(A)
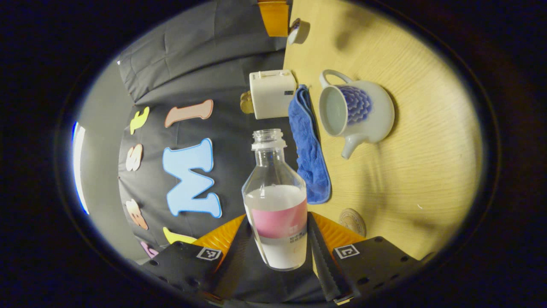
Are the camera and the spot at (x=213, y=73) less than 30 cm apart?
no
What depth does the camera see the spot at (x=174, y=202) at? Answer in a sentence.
Its depth is about 44.0 cm.
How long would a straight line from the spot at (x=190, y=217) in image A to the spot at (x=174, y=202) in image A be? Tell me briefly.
roughly 10.2 cm
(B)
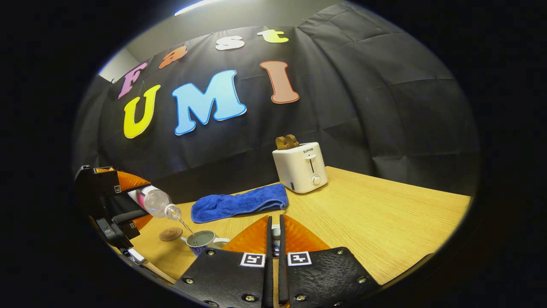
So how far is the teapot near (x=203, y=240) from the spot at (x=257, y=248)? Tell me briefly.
approx 17.0 cm
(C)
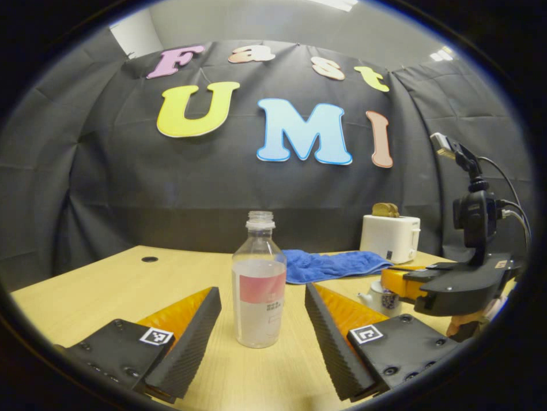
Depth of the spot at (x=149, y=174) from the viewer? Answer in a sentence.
I'd estimate 57.2 cm.
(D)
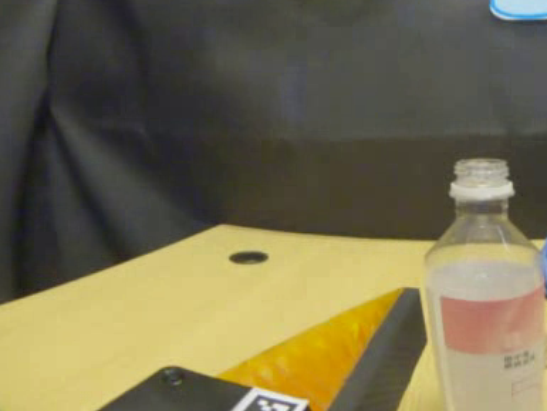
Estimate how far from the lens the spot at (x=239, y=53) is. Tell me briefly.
Looks like 74.0 cm.
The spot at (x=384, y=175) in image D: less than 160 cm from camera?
yes
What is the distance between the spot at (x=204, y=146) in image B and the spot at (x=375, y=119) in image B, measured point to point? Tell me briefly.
80.1 cm
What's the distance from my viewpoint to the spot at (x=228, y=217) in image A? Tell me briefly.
Maybe 45.4 cm.
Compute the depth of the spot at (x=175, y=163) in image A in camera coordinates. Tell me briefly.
46.5 cm, roughly.
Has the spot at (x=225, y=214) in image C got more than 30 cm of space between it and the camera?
yes
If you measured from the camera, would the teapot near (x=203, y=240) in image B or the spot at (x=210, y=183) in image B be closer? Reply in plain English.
The teapot near (x=203, y=240) in image B, by the look of it.
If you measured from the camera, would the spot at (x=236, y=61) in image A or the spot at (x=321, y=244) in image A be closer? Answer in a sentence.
The spot at (x=321, y=244) in image A is closest.
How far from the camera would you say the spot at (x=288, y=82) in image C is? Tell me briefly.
About 60.1 cm from the camera.
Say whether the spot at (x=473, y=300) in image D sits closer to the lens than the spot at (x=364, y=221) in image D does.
yes
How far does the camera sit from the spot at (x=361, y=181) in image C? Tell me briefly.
Roughly 63.1 cm from the viewpoint.
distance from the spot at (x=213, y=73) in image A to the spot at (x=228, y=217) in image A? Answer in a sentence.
The distance is about 68.2 cm.
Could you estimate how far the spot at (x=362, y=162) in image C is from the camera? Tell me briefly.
Roughly 63.3 cm.
